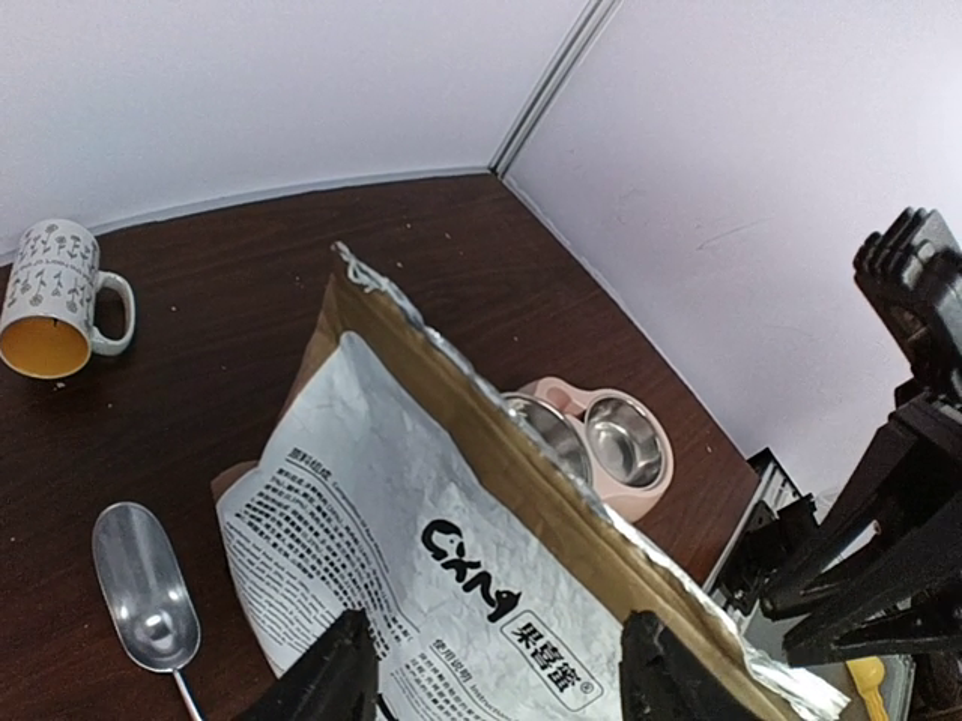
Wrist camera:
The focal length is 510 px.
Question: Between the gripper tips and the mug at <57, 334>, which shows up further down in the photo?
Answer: the gripper tips

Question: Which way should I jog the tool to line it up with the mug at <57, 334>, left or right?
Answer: left

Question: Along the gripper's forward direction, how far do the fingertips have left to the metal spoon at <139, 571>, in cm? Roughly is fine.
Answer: 12 cm

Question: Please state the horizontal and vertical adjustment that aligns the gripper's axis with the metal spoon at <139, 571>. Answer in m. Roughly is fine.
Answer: left by 0.24 m, down by 0.14 m

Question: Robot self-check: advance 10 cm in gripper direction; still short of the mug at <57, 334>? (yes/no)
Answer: yes

